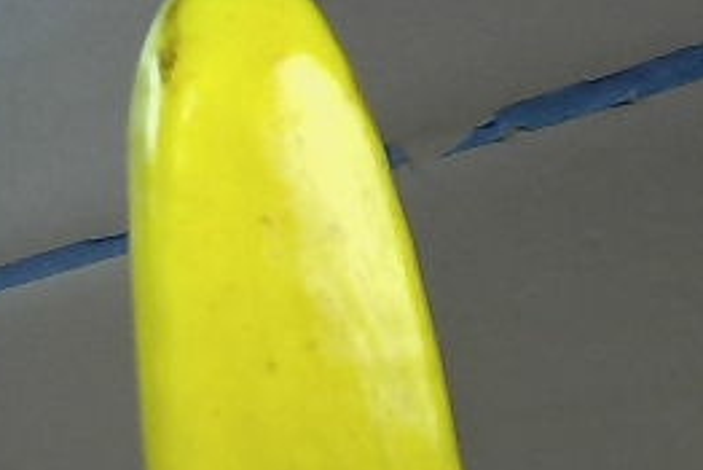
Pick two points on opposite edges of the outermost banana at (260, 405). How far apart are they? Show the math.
True span ≈ 3.2 cm
Edge pixels: (144, 415), (444, 391)
Span in pixels = √((444 − 144)² + (415 − 391)²) = 301 px
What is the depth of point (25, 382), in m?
0.490
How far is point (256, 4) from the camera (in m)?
0.148
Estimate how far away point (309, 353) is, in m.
0.125
